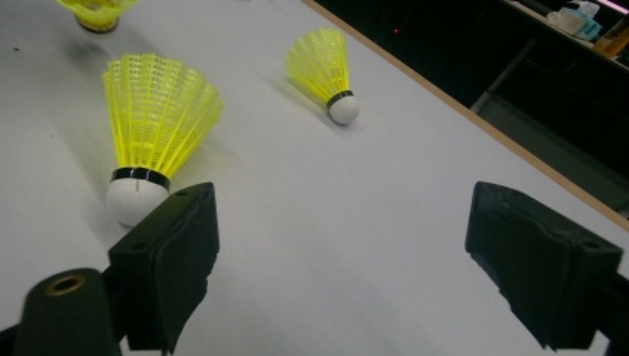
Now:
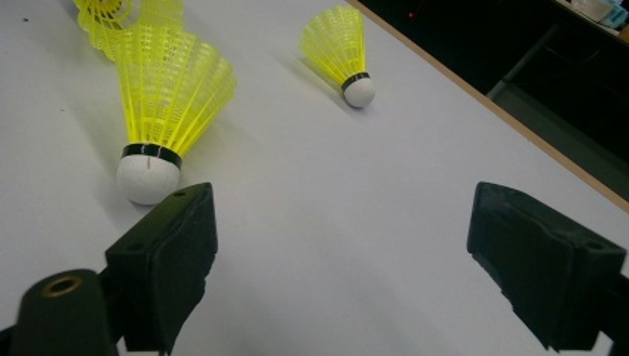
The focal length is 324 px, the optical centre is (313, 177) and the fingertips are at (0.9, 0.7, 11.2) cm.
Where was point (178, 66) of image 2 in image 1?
[165, 92]
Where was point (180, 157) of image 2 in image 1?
[168, 179]
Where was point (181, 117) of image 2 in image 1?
[169, 140]
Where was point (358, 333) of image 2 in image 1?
[352, 339]
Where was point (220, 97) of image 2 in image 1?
[207, 119]
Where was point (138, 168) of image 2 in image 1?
[127, 191]
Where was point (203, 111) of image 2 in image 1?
[191, 134]
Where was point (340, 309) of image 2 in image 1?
[334, 316]
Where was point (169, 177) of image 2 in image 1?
[158, 199]
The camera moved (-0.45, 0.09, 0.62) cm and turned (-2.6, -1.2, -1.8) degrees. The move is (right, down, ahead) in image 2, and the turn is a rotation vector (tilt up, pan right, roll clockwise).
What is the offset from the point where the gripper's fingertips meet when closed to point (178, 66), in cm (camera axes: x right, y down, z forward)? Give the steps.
Match in image 1: (165, 92)
Lens distortion: small
Corrected for the turn = (165, 92) rotated by (2.6, 1.2, 1.8) degrees = (174, 72)
Shift in y = 72 - 66 = 6 px, too small to triangulate
Depth by eye ≈ 15.8 cm
Right of the camera = (x - centre x) * depth / focal length = (178 - 313) * 15.8 / 324 = -6.6 cm
Down from the camera = (y - centre y) * depth / focal length = (66 - 177) * 15.8 / 324 = -5.4 cm
Offset = (right, down, depth) - fingertips = (-6.6, -5.4, 15.8) - (0.9, 0.7, 11.2) = (-7.5, -6.1, 4.6) cm
Is that point where the fingertips would close? no
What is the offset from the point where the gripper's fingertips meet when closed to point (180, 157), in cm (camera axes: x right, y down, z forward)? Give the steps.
Match in image 1: (168, 179)
Lens distortion: small
Corrected for the turn = (168, 179) rotated by (2.6, 1.2, 1.8) degrees = (176, 160)
Shift in x = 176 - 180 = -4 px, too small to triangulate
Depth by eye ≈ 15.7 cm
Right of the camera = (x - centre x) * depth / focal length = (180 - 313) * 15.7 / 324 = -6.4 cm
Down from the camera = (y - centre y) * depth / focal length = (157 - 177) * 15.7 / 324 = -1.0 cm
Offset = (right, down, depth) - fingertips = (-6.4, -1.0, 15.7) - (0.9, 0.7, 11.2) = (-7.3, -1.7, 4.5) cm
Is that point where the fingertips would close? no
